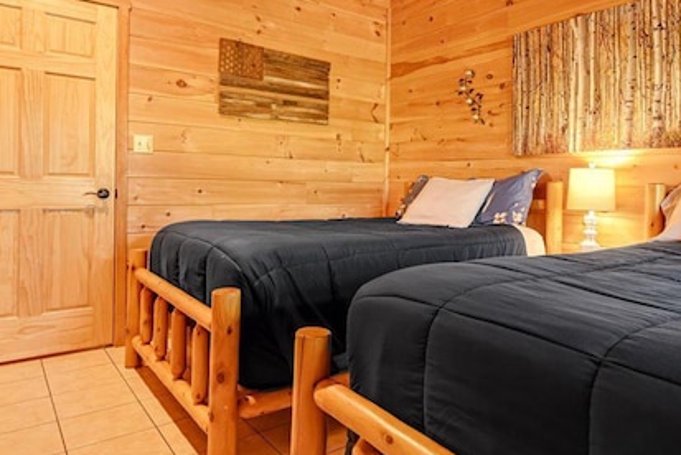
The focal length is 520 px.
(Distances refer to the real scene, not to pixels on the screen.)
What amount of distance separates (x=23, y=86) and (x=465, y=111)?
2666 millimetres

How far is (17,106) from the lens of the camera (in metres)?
2.94

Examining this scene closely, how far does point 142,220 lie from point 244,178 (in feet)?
2.28

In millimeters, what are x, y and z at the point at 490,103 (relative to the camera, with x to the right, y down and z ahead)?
(1045, -865, 3438)

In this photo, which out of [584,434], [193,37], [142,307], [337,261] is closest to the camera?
[584,434]

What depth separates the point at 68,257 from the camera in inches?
124

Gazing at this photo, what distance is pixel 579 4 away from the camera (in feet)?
9.27

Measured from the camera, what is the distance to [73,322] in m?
3.21

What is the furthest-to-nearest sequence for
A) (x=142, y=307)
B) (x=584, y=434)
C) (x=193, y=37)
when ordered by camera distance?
(x=193, y=37) > (x=142, y=307) > (x=584, y=434)

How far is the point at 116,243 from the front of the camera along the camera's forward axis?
10.7 ft

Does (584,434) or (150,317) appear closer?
(584,434)

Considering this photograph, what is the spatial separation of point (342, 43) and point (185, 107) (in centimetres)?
135

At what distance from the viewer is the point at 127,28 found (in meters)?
3.18

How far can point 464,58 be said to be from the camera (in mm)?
3627

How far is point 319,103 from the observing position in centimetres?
394

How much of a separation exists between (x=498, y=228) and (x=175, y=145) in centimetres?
207

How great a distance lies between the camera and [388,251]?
226cm

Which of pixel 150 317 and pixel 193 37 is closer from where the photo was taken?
pixel 150 317

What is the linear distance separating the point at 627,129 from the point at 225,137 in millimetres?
2519

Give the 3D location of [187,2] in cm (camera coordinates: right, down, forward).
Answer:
(-97, -146, 337)

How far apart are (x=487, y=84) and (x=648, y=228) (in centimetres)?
151

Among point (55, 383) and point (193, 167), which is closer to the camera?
point (55, 383)

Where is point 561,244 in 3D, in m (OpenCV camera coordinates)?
(1.32, 0.10, 2.97)
